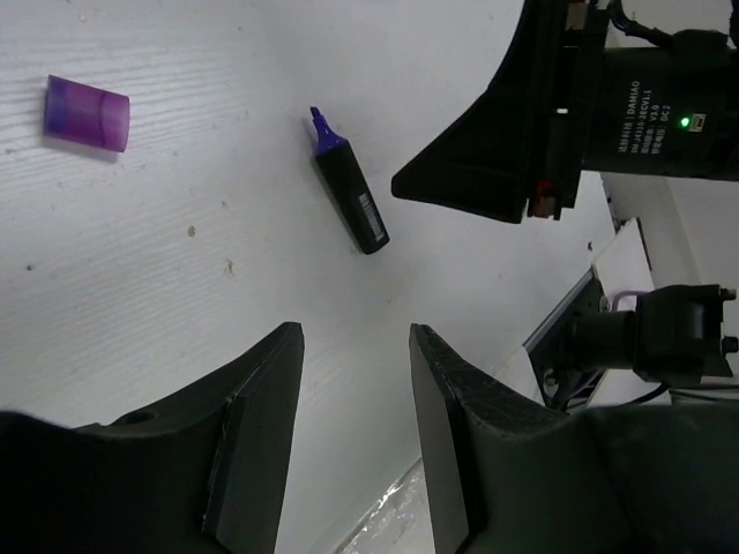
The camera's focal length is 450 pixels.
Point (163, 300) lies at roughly 220 mm from the camera.
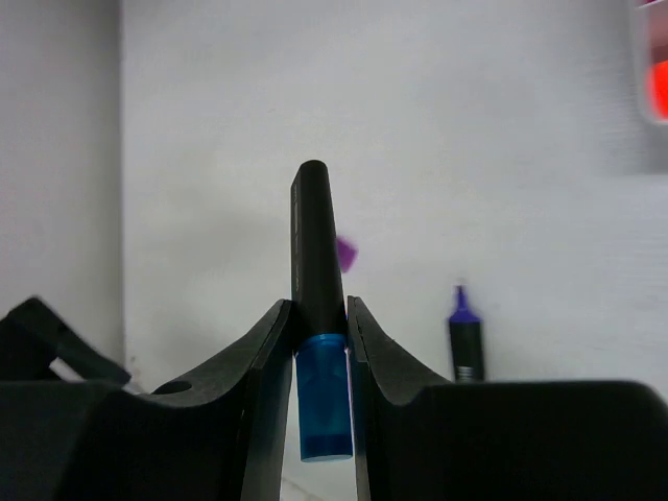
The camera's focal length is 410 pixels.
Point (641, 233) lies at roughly 252 mm from the camera.
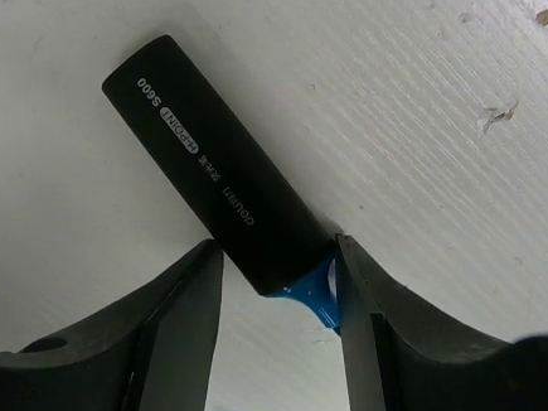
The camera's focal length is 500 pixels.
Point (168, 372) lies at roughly 87 mm from the camera.
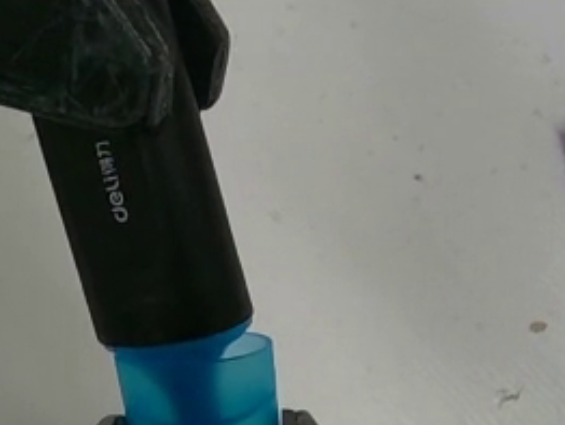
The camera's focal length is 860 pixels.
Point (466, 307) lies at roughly 315 mm from the camera.
